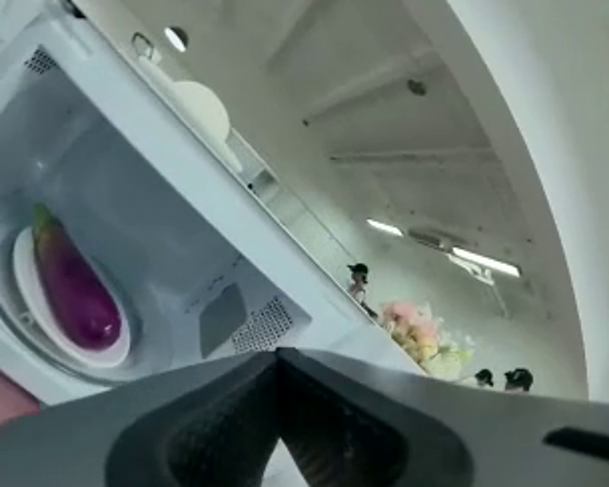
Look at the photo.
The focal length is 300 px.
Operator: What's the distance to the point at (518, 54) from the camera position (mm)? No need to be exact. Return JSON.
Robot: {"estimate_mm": 1157}
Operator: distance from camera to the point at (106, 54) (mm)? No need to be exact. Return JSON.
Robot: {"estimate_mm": 135}
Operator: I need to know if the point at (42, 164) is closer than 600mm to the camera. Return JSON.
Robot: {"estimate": true}
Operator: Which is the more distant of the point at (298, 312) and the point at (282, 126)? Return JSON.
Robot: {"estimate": "point at (282, 126)"}
